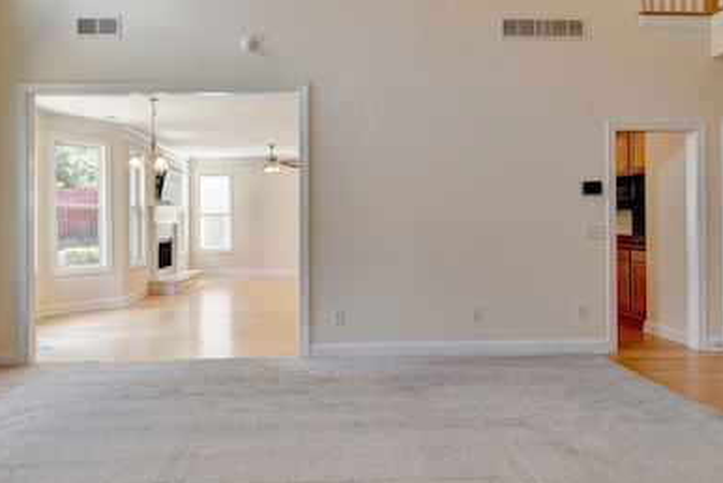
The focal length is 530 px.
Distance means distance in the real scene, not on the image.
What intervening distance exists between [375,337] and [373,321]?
0.14m

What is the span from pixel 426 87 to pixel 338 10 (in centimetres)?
100

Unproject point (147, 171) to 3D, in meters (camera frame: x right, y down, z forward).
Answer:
(-3.51, -1.15, 8.26)

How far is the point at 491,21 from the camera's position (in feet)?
15.1

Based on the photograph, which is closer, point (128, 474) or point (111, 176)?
point (128, 474)

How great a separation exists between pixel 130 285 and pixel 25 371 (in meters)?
3.69

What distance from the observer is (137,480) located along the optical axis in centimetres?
238

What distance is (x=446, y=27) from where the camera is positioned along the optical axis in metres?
4.54

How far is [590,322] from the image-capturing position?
189 inches

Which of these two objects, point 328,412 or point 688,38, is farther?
point 688,38

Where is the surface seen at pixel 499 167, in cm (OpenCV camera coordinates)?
(115, -65, 466)

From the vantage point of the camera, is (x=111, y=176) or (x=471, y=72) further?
(x=111, y=176)

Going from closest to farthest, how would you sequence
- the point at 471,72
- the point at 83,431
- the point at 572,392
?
the point at 83,431 → the point at 572,392 → the point at 471,72

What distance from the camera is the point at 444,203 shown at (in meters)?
4.62

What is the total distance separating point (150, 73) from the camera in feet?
13.9

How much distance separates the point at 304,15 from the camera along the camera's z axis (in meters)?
4.39

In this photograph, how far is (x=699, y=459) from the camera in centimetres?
282

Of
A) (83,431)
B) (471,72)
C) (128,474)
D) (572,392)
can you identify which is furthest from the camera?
(471,72)

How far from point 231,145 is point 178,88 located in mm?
5356

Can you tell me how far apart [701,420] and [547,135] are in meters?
2.40

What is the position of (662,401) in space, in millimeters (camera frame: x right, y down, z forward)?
(1892, 1011, 3660)

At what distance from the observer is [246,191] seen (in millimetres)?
11380

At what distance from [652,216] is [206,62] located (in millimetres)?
4592
